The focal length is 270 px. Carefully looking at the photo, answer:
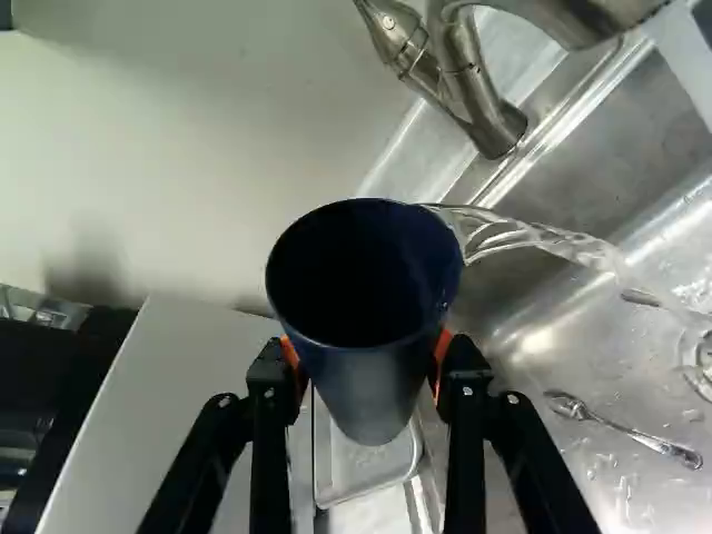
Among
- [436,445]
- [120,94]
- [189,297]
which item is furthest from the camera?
[189,297]

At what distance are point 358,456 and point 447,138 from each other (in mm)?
459

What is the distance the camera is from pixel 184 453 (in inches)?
3.85

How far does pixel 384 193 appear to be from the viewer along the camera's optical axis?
42.9 centimetres

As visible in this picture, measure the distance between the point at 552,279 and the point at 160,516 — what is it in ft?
1.535

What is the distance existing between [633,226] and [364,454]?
456mm

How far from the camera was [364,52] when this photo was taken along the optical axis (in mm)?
323

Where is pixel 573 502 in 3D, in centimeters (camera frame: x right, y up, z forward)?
(6.5, -7.0, 8.1)

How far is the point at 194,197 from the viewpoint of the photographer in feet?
1.359

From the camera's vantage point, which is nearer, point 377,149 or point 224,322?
point 377,149

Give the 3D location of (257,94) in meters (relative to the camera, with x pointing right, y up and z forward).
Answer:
(-0.138, 0.232, 0.335)

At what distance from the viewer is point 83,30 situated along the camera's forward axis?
0.267 metres

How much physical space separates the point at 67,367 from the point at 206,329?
0.169 m

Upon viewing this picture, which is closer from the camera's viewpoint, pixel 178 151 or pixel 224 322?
pixel 178 151

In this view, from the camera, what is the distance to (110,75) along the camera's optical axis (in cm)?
29.8

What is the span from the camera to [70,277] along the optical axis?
478 mm

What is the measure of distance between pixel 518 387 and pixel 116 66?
67.3 centimetres

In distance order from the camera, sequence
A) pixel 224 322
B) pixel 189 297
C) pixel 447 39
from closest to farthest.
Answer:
pixel 447 39 < pixel 224 322 < pixel 189 297

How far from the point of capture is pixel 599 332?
357 millimetres

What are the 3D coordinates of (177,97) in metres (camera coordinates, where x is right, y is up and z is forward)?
(-0.233, 0.223, 0.324)

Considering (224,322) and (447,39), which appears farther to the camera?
(224,322)

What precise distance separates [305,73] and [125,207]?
340mm

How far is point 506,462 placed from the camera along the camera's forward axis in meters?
0.114
